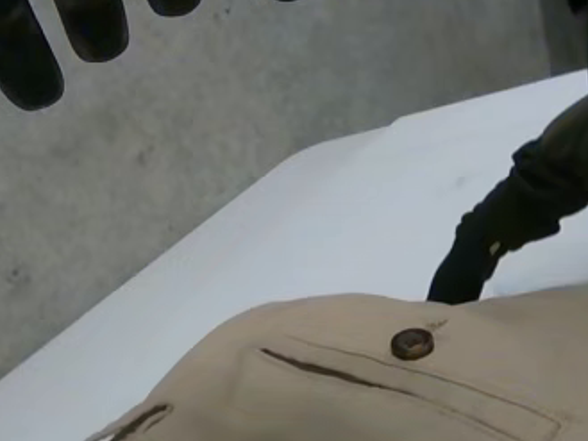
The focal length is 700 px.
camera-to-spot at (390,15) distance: 120.4 cm.
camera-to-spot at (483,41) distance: 141.9 cm.
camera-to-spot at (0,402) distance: 61.3 cm.
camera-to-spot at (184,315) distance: 59.4 cm.
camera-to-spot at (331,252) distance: 56.7 cm.
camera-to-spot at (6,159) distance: 71.5 cm.
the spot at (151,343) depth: 56.8 cm.
